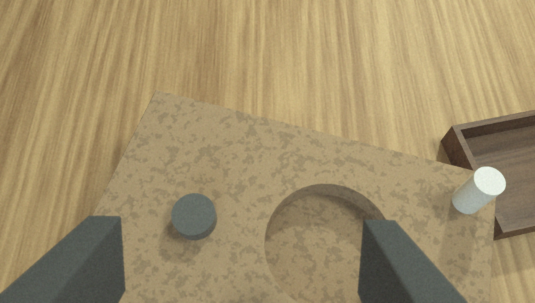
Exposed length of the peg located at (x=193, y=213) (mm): 7 millimeters
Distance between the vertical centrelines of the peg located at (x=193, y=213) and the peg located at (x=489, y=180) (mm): 106 millimeters
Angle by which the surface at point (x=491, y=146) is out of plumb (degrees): 90°
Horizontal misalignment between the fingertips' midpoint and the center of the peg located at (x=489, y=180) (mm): 90 millimeters
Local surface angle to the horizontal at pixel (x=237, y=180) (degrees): 0°
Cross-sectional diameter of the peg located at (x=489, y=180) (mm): 11 millimeters
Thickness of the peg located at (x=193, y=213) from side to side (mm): 16 millimeters
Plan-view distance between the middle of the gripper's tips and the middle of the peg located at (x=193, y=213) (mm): 33 millimeters
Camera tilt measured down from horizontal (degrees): 63°
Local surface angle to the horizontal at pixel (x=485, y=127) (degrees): 89°
